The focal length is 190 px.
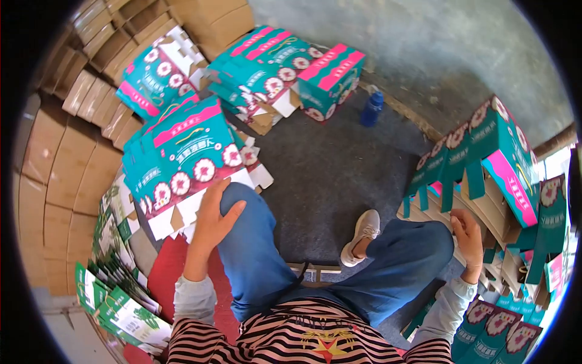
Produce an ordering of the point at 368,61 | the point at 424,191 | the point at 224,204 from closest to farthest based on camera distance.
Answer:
the point at 224,204, the point at 424,191, the point at 368,61

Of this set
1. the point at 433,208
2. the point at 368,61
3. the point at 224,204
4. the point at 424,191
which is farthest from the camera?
the point at 368,61

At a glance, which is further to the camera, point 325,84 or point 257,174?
point 257,174

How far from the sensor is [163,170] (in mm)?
603

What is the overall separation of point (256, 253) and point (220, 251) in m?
0.080

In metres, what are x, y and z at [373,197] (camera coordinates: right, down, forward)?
(0.327, 0.031, 0.772)

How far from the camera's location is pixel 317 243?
741 millimetres

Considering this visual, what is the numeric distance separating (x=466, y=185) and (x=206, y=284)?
64.4 cm

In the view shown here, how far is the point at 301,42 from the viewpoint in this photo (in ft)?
2.625

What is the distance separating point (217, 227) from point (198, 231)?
4.0cm

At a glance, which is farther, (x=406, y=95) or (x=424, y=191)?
(x=406, y=95)

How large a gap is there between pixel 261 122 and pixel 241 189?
542mm

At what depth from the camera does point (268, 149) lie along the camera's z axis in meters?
0.859

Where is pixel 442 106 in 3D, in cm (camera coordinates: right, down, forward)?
(70.2, -40.6, 63.7)

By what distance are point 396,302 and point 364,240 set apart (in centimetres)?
31.8

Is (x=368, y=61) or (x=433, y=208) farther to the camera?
(x=368, y=61)

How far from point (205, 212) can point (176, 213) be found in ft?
1.433

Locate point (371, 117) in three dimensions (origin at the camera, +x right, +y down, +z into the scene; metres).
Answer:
(0.337, -0.335, 0.764)

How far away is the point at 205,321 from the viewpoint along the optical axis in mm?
266

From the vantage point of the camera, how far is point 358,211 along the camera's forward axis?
0.762 meters

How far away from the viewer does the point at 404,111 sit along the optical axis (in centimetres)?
81.9

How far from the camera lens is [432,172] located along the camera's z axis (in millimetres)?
561

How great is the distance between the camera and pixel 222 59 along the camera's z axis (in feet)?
2.363
